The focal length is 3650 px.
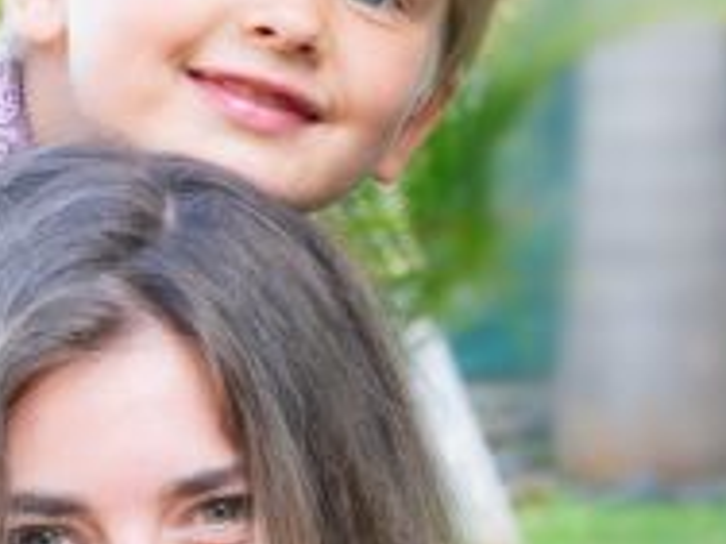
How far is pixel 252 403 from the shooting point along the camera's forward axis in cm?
261

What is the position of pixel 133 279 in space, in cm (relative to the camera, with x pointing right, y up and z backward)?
(-17, -1, -262)

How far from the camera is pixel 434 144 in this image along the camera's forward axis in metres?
5.35

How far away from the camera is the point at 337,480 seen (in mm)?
2644

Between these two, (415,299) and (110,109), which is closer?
(110,109)

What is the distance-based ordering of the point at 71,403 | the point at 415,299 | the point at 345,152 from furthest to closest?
the point at 415,299 > the point at 345,152 > the point at 71,403

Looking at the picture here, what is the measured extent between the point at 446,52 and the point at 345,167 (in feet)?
0.72

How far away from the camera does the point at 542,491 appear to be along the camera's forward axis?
24.7ft

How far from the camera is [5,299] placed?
2.61 m

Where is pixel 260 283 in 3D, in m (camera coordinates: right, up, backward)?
(-0.07, -0.01, -2.67)

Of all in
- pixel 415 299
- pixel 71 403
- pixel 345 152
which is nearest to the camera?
pixel 71 403

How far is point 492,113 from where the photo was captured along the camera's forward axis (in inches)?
233

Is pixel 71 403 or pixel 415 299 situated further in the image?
pixel 415 299

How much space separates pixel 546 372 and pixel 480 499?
27.5ft

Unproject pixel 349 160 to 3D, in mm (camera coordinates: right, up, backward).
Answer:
(-11, 94, -3055)

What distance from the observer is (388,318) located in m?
2.87

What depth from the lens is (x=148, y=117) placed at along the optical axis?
2.99 meters

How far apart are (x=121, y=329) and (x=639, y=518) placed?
5628 mm

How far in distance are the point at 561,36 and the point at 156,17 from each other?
3.97 meters

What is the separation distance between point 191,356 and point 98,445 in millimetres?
95

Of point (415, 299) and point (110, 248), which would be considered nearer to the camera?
point (110, 248)

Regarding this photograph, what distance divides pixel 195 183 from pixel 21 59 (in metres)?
0.54

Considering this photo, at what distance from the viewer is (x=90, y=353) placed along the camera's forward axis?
2.60 meters
